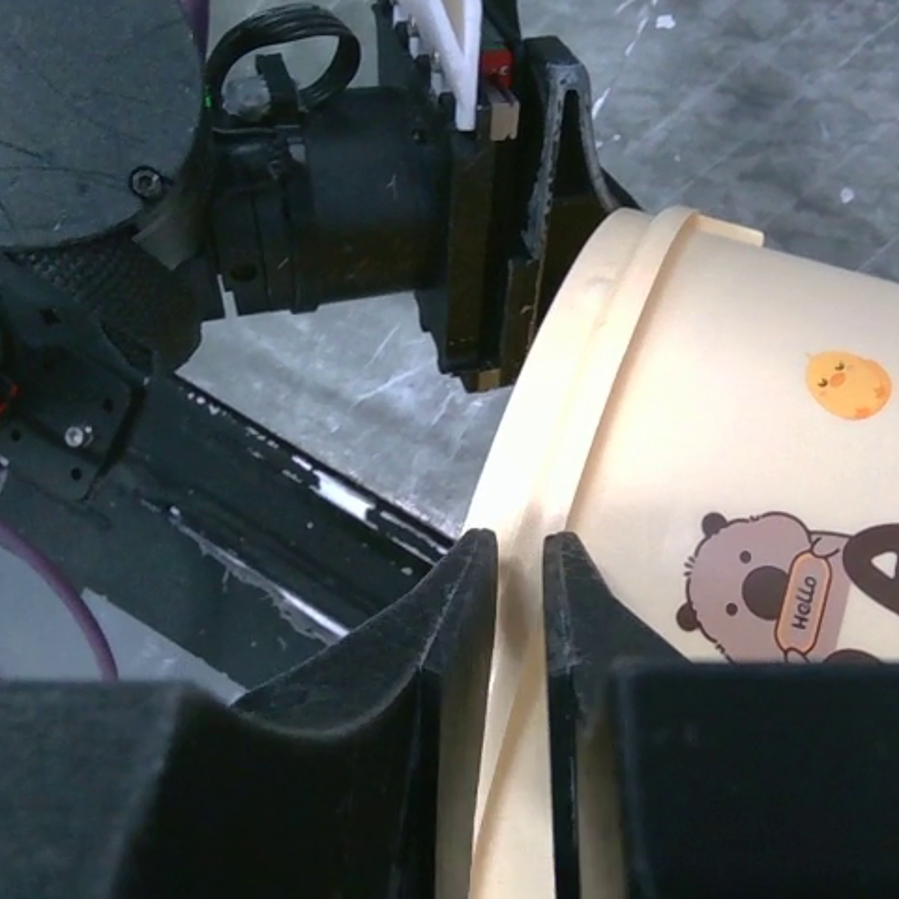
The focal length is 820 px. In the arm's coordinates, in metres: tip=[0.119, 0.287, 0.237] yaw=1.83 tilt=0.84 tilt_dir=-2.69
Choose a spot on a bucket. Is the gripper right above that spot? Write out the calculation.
Bucket: at (866, 472)
Going straight down, the gripper lands at: (521, 547)
Error right in the image ≈ 0.061 m
Error up in the image ≈ 0.014 m
Image right, in the arm's axes = (cos(yaw), sin(yaw)) = (cos(1.83), sin(1.83)) = (-0.256, 0.967)
Image up, in the arm's axes = (-sin(yaw), cos(yaw)) = (-0.967, -0.256)
Move = error right * image right + error up * image up = 0.061 * (-0.256, 0.967) + 0.014 * (-0.967, -0.256) = (-0.029, 0.055) m
New position = tip + move = (0.119, 0.287) + (-0.029, 0.055) = (0.090, 0.342) m
Length of the move = sqrt((-0.029)^2 + 0.055^2) = 0.062 m
Lined up (within 0.02 m)? 0.062 >= 0.02, so no
